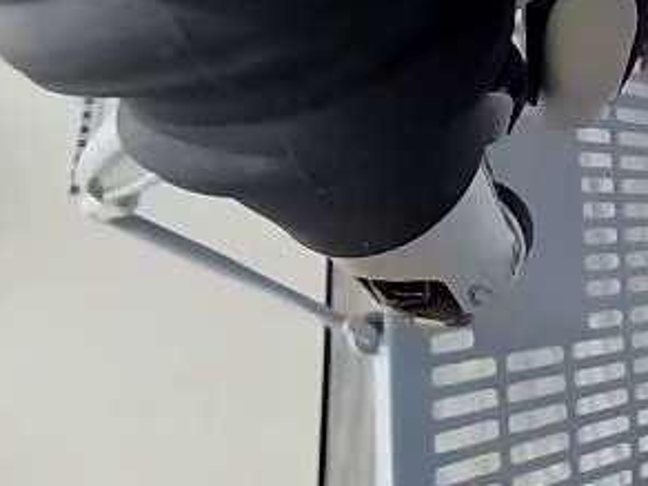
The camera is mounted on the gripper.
Operator: Tell me which of pixel 424,482 and pixel 467,189 is more distant from the lens. Answer in a sentence.
Robot: Of pixel 424,482 and pixel 467,189, the one with the larger depth is pixel 424,482.
Operator: Tell me which of pixel 382,194 and pixel 471,276 is more distant from the lens. Answer in a sentence.
Robot: Of pixel 382,194 and pixel 471,276, the one with the larger depth is pixel 471,276.
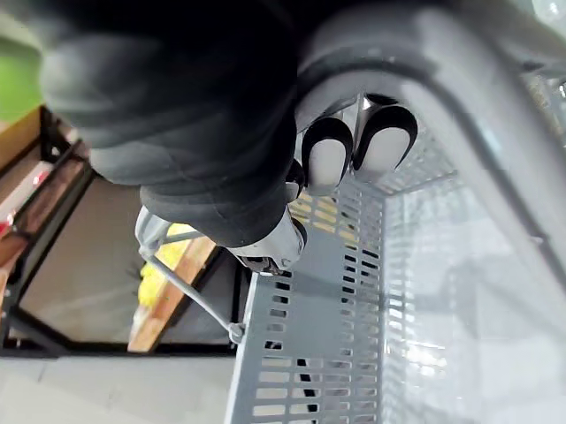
Operator: Tell me which of pixel 323,85 and pixel 393,137 is more distant from the lens. Answer in a sentence.
Robot: Of pixel 323,85 and pixel 393,137, the one with the larger depth is pixel 393,137.
Operator: Tell me which of pixel 381,24 and pixel 355,198 is more distant from the lens. Answer in a sentence.
Robot: Of pixel 381,24 and pixel 355,198, the one with the larger depth is pixel 355,198.
